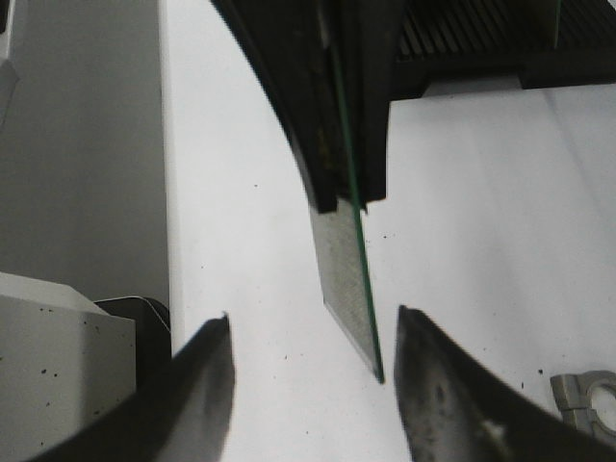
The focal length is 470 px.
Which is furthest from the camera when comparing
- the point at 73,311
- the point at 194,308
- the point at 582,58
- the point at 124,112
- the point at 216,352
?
the point at 124,112

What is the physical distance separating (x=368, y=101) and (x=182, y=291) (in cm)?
22.1

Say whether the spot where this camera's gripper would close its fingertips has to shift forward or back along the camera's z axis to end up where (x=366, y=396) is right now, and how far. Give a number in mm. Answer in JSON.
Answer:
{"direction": "forward", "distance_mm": 157}

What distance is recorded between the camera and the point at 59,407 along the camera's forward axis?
1.892 feet

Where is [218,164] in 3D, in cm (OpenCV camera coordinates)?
(-6.1, -4.0, 33.7)

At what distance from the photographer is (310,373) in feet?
0.91

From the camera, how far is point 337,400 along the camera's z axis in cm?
27.1

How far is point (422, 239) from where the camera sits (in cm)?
32.3

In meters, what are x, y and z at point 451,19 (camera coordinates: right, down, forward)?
(0.115, -0.156, 0.373)

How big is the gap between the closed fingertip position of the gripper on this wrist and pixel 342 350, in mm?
175

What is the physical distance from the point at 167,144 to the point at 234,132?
1.91 inches

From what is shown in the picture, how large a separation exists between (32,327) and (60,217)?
0.53 m

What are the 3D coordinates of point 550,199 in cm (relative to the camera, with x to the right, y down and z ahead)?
(17.7, -1.5, 34.5)

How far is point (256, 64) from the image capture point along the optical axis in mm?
101

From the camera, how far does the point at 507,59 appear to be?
0.36m

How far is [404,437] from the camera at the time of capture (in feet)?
0.87

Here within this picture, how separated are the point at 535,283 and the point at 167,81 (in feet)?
0.99

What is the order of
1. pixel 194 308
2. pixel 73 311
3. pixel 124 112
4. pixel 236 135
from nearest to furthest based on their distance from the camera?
pixel 194 308 → pixel 236 135 → pixel 73 311 → pixel 124 112

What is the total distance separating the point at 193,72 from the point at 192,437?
335 mm

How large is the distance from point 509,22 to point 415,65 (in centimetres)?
9.0

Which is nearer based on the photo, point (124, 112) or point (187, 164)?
point (187, 164)

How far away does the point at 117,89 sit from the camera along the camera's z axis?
1204 mm

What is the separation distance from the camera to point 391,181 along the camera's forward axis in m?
0.34

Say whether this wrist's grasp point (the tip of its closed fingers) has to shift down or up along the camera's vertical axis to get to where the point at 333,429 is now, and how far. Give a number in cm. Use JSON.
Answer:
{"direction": "down", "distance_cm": 8.4}

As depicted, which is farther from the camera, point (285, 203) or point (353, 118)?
point (285, 203)

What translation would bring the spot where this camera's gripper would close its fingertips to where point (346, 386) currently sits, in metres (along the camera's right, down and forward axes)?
(0.021, 0.064, 0.159)
